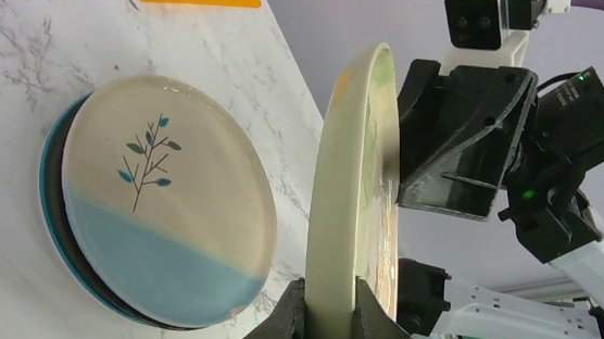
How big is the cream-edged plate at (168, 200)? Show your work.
Actual size ≈ 19.7 cm
Opposite edges: (109, 84), (226, 318)
Size in the image = √((226 - 109)² + (318 - 84)²) = 262 px
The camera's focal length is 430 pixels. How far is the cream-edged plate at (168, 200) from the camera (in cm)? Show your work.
Distance = focal length · actual size / size in the image = 430 · 19.7 / 262 = 32.3 cm
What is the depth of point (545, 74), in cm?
64.3
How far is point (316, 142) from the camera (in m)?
0.666
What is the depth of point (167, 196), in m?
0.332
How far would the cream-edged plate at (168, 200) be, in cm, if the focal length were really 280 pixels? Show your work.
Distance = focal length · actual size / size in the image = 280 · 19.7 / 262 = 21.1 cm
